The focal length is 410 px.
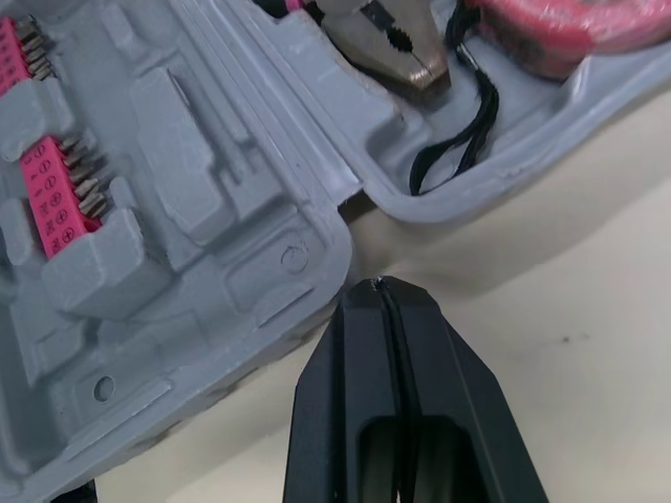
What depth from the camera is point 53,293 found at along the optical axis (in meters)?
0.12

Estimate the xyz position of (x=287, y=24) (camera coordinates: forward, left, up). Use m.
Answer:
(0.124, 0.015, 0.069)

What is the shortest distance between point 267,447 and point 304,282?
44 mm

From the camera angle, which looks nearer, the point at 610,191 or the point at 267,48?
the point at 610,191

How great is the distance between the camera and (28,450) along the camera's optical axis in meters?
0.12

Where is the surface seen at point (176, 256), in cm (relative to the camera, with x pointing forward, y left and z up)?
(12.3, 4.8, -0.1)

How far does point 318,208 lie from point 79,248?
77 mm

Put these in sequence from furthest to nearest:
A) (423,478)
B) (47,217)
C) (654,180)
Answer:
(47,217) → (654,180) → (423,478)

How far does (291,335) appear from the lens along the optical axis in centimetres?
10.0

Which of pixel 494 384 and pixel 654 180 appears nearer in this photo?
pixel 494 384

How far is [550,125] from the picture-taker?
0.09 m

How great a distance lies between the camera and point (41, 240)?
13.8 cm

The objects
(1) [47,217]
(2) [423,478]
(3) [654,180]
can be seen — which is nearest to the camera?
(2) [423,478]

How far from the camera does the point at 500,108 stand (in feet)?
0.34

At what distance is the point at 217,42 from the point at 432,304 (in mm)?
108

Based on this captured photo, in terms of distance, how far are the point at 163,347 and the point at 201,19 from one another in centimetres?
10.6

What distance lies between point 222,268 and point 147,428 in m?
0.04

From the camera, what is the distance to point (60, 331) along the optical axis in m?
0.13

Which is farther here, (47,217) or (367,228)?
(47,217)

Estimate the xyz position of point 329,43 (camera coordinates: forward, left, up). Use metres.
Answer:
(0.119, 0.002, 0.060)

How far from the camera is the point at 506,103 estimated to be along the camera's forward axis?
104 millimetres

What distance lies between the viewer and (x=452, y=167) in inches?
4.19
